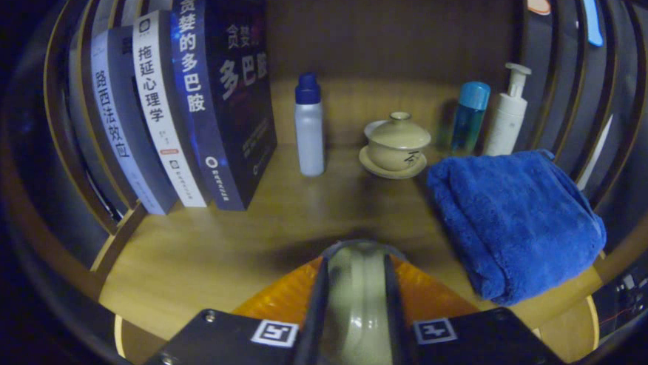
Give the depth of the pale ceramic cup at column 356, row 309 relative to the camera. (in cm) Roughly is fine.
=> The camera is 10 cm from the pale ceramic cup at column 356, row 309.
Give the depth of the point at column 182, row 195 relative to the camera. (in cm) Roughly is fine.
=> The camera is 26 cm from the point at column 182, row 195.
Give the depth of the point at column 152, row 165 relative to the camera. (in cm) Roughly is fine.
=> The camera is 22 cm from the point at column 152, row 165.
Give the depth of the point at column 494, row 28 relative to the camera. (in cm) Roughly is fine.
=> The camera is 23 cm from the point at column 494, row 28.
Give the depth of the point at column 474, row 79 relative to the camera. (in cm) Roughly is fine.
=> The camera is 29 cm from the point at column 474, row 79.
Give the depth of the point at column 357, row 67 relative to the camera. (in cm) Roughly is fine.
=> The camera is 30 cm from the point at column 357, row 67.
